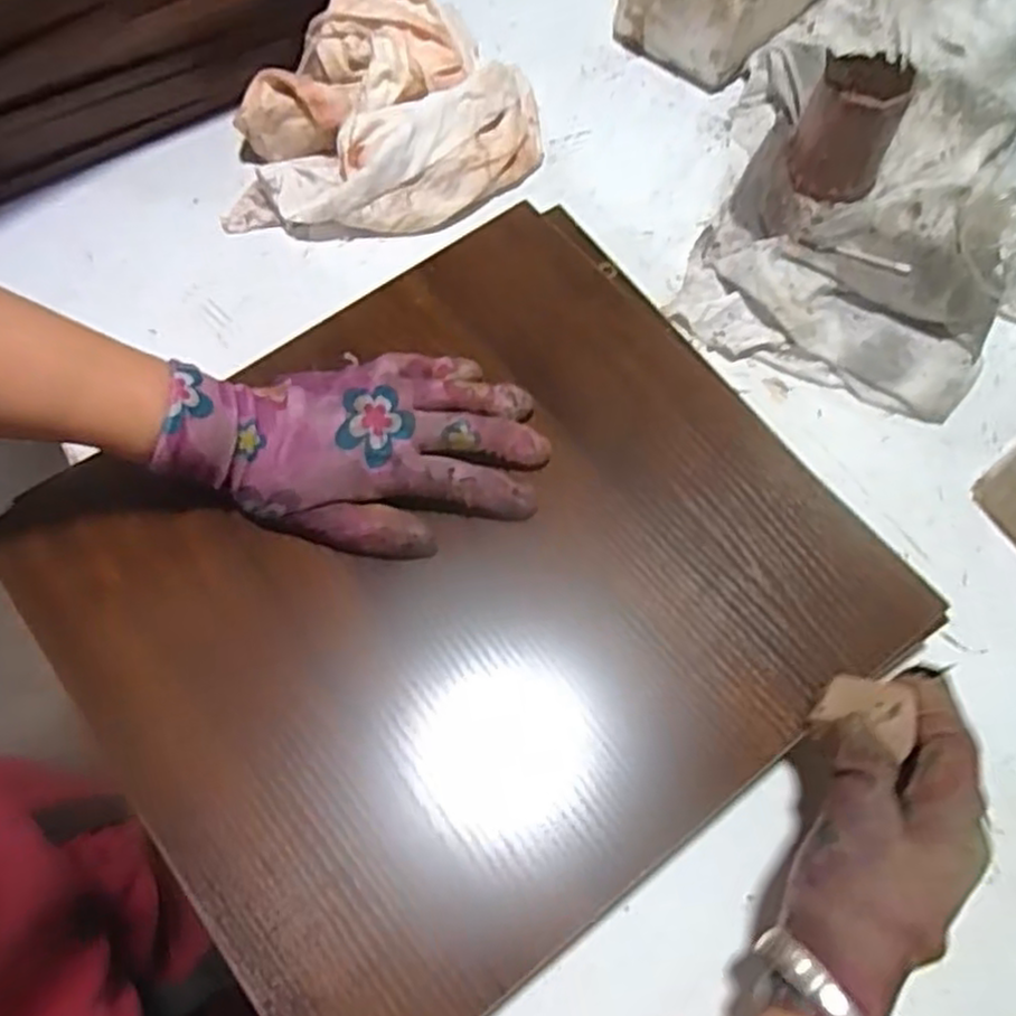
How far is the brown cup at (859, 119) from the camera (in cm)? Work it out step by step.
Opposite edges: (881, 54), (818, 202)
Real span ≈ 10.7 cm
Span in the image = √((881 - 818)² + (202 - 54)²) = 161 px
Focal length ≈ 770 px
Distance from the camera = focal length · real span / span in the image = 770 · 10.7 / 161 = 51.2 cm
